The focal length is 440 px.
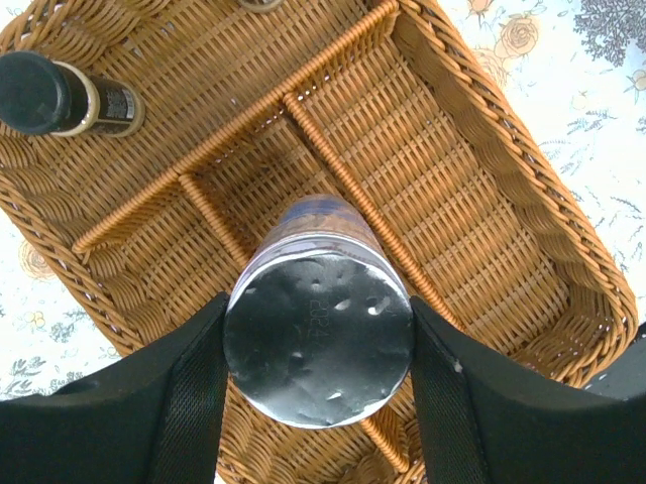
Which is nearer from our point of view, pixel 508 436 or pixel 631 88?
pixel 508 436

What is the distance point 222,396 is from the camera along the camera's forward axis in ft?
0.378

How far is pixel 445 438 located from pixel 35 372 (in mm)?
381

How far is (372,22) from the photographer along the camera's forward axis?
260 mm

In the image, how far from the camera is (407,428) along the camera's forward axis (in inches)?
13.30

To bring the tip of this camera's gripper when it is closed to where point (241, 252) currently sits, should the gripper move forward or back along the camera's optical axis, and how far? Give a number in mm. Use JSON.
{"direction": "forward", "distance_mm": 133}

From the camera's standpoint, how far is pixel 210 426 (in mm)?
104

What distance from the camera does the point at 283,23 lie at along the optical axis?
313 millimetres

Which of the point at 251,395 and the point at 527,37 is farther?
the point at 527,37

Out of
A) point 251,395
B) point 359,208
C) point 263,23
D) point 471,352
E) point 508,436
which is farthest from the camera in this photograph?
point 263,23

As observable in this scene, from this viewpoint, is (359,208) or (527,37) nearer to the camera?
(359,208)

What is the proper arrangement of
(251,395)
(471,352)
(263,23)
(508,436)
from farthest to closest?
(263,23) > (251,395) > (471,352) > (508,436)

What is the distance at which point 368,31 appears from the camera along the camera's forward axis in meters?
0.269

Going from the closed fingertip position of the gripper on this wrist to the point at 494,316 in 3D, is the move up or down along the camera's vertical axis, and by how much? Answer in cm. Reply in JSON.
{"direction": "down", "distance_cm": 3.7}

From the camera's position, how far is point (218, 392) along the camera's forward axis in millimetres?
111

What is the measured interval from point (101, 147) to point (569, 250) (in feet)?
1.125

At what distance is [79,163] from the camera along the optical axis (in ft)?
1.081

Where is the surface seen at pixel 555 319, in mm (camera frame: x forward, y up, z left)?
(331, -60, -180)

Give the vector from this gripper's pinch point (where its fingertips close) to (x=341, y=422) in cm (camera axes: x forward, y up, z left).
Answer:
(-2.0, -3.4, -0.6)

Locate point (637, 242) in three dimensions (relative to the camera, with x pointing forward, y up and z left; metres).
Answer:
(0.333, 0.000, -0.246)

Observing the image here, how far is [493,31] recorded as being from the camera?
1.041 feet

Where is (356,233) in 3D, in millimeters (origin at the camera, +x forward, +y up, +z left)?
(151, 3, -12)

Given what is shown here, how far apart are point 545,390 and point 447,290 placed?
26.8cm

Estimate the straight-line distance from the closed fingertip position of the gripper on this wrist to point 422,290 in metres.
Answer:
0.147

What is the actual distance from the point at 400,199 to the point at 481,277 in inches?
3.44

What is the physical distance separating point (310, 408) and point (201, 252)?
0.230 m

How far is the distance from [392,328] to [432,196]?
0.724 ft
